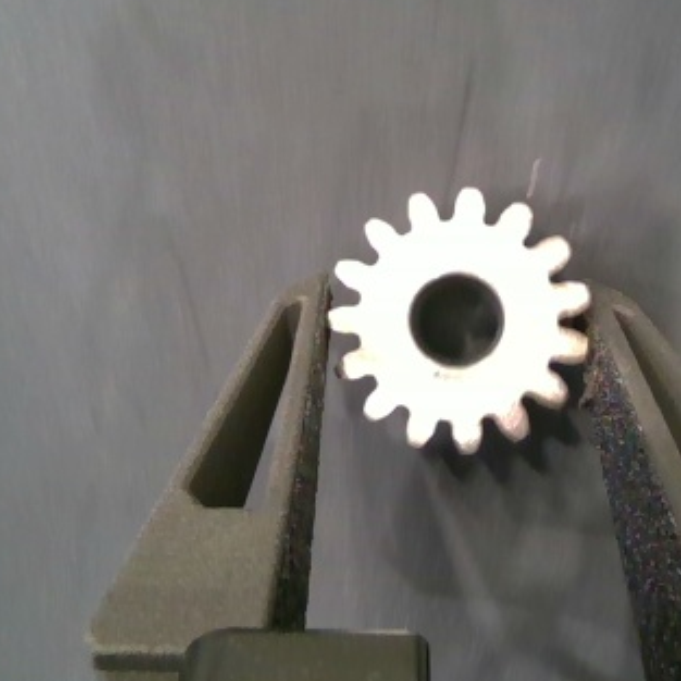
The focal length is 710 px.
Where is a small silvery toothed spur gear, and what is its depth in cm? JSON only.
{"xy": [429, 357], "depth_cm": 11.3}
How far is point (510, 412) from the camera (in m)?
0.110
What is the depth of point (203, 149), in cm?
14.1
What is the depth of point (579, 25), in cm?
13.0
